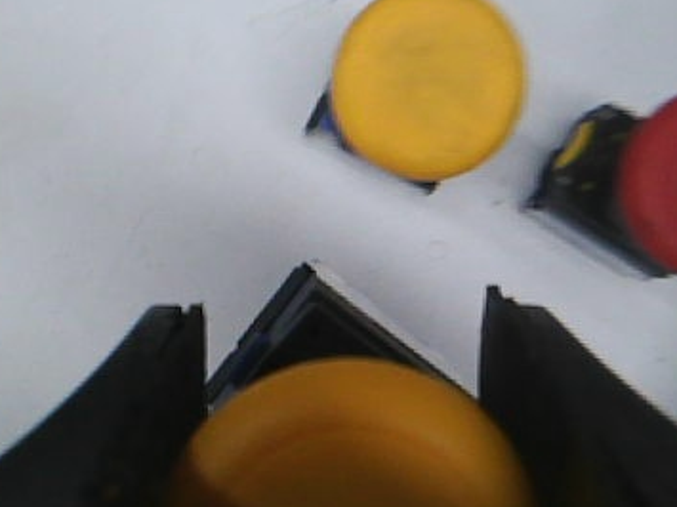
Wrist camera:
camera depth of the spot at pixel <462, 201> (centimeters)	25
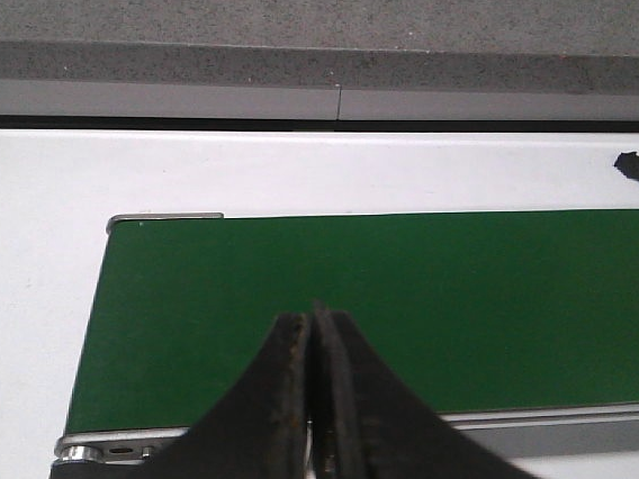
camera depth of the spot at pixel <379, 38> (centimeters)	52
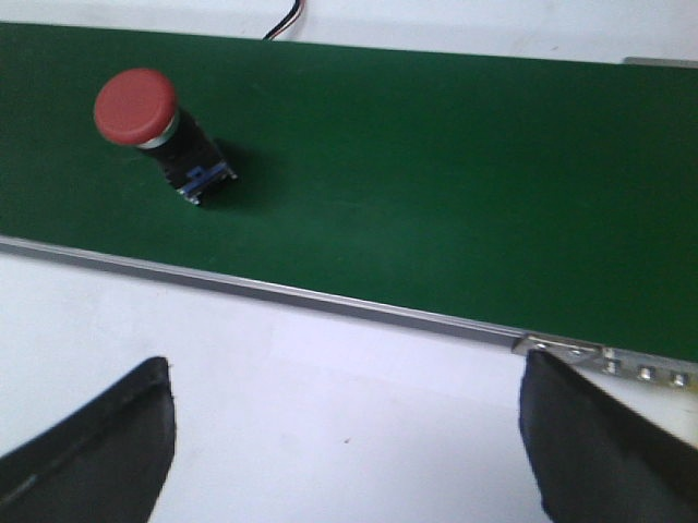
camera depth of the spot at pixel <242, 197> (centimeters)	30
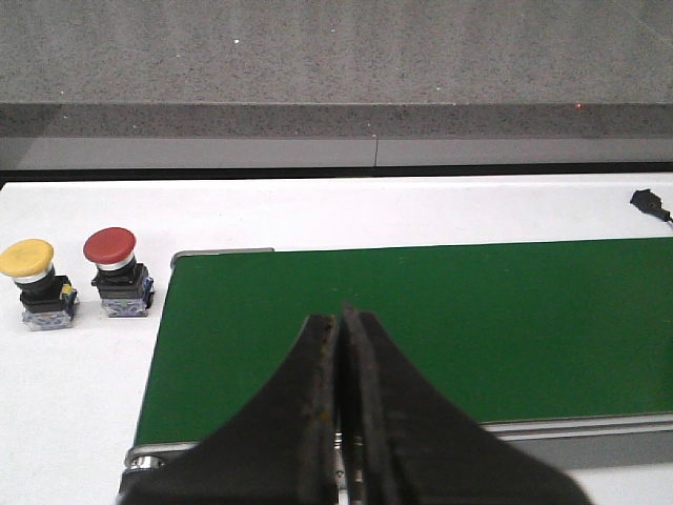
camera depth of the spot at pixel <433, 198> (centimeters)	57
